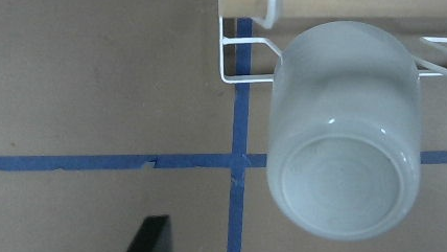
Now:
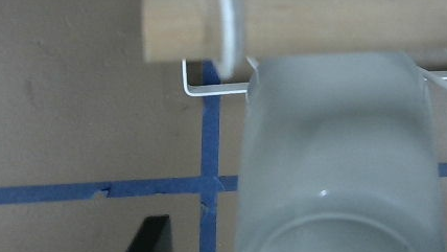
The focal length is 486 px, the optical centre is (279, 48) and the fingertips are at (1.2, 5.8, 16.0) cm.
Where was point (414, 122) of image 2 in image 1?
[401, 83]
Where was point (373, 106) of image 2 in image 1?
[369, 69]
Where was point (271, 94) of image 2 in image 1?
[293, 64]
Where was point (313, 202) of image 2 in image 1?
[324, 127]
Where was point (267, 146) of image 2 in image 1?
[292, 95]
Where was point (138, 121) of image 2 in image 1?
[182, 104]
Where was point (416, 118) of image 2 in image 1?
[402, 81]
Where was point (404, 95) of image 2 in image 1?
[394, 65]
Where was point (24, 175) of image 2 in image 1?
[88, 146]
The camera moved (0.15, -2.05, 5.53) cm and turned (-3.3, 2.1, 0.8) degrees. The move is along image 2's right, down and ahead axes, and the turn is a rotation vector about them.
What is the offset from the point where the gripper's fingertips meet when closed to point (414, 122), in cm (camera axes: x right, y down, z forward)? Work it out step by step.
Match in image 1: (401, 83)
Lens distortion: small
Corrected for the turn = (401, 83) rotated by (3.3, -2.1, -0.8) degrees = (382, 53)
Shift in y = 53 − 122 = -69 px
Pixels from centre = 53 − 48 = 5 px
Depth = (focal length × move down − pixels from centre × move ahead) / shift = (486 × (-2.05) − 5 × 5.53) / (-69) = (-996.3 − 27.65) / (-69) = -1023.95 / (-69) = 14.8 cm
Right of the camera = (x − centre x) × depth / focal length = (414 − 279) × 14.8 / 486 = 4.1 cm
Down from the camera = (y − centre y) × depth / focal length = (122 − 48) × 14.8 / 486 = 2.3 cm
Offset = (right, down, depth) − fingertips = (4.1, 2.3, 14.8) − (1.2, 5.8, 16.0) = (2.9, -3.5, -1.2) cm
Would closing now pinch that exact spot? no
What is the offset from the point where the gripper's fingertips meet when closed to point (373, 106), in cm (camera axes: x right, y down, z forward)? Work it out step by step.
Match in image 1: (369, 69)
Lens distortion: small
Corrected for the turn = (369, 69) rotated by (3.3, -2.1, -0.8) degrees = (351, 40)
Shift in y = 40 − 106 = -66 px
Pixels from centre = 40 − 48 = -8 px
Depth = (focal length × move down − pixels from centre × move ahead) / shift = (486 × (-2.05) − (-8) × 5.53) / (-66) = (-996.3 − (-44.24)) / (-66) = -952.06 / (-66) = 14.4 cm
Right of the camera = (x − centre x) × depth / focal length = (373 − 279) × 14.4 / 486 = 2.8 cm
Down from the camera = (y − centre y) × depth / focal length = (106 − 48) × 14.4 / 486 = 1.7 cm
Offset = (right, down, depth) − fingertips = (2.8, 1.7, 14.4) − (1.2, 5.8, 16.0) = (1.6, -4.1, -1.6) cm
Would closing now pinch that exact spot? no
